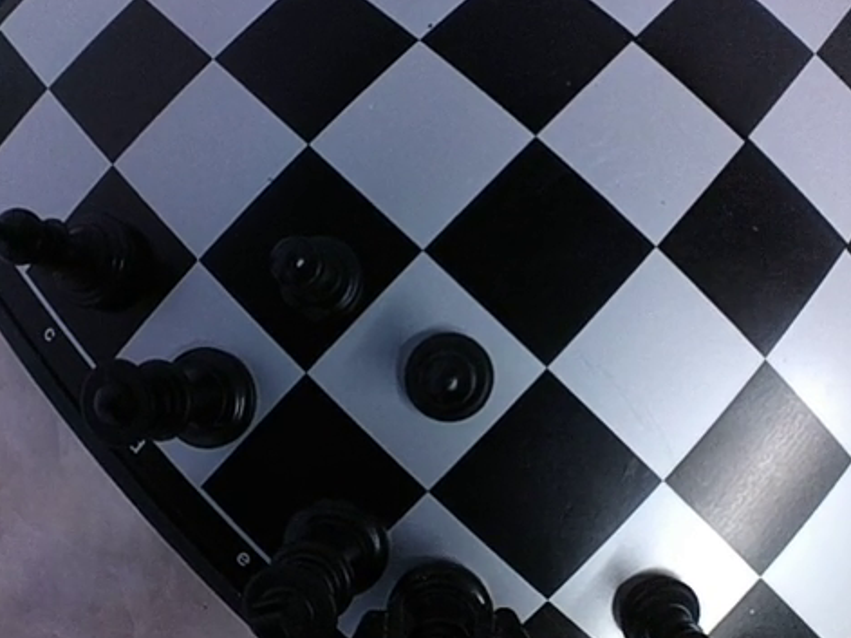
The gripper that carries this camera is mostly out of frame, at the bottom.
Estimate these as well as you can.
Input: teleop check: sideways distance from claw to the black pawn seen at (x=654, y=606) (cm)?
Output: It comes to 4.0 cm right.
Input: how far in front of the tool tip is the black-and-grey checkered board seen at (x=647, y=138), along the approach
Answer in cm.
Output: 6.0 cm in the pointing direction.
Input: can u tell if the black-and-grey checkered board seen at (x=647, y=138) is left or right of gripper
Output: Right, judging by the image.
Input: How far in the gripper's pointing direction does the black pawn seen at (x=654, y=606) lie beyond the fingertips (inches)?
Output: Roughly 0.3 in.
